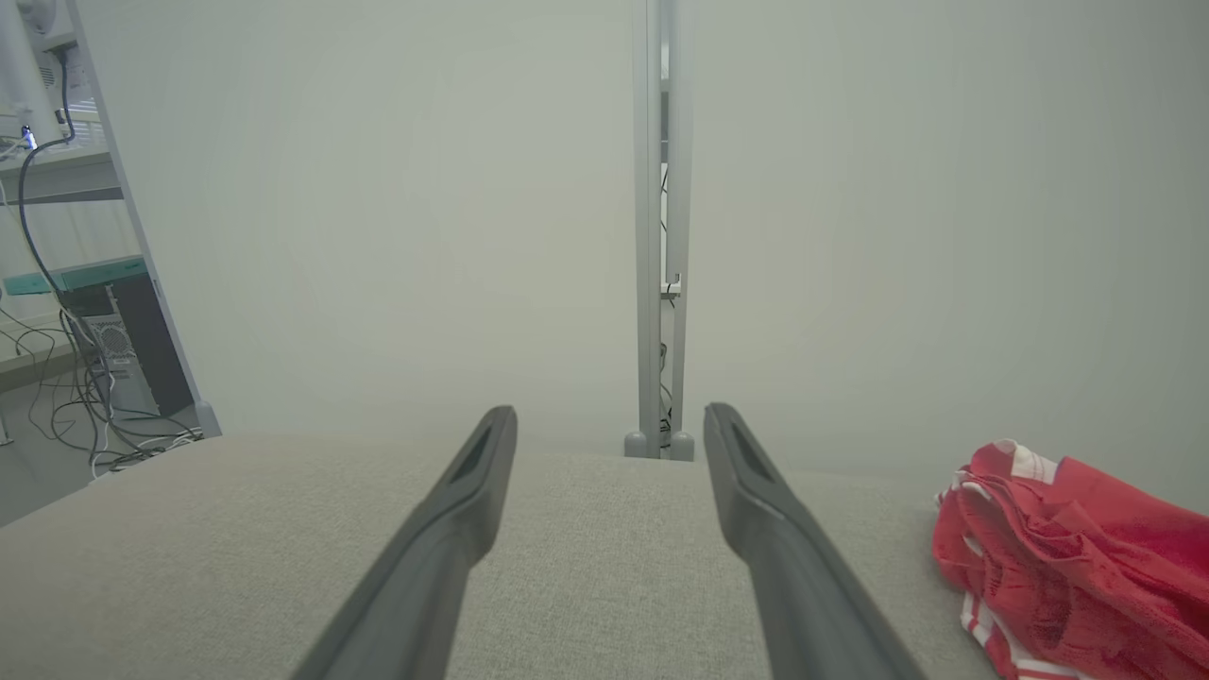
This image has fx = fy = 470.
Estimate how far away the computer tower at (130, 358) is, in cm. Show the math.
Physical size: about 37.9 cm
Endpoints: (104, 283), (150, 414)
Size in the image = sqrt((150 - 104)^2 + (414 - 283)^2) = 139 px
Distance from the camera = focal length * physical size / size in the image = 470 * 37.9 / 139 = 128.2 cm
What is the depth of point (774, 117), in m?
0.58
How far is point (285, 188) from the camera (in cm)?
75.5
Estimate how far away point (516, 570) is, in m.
0.31
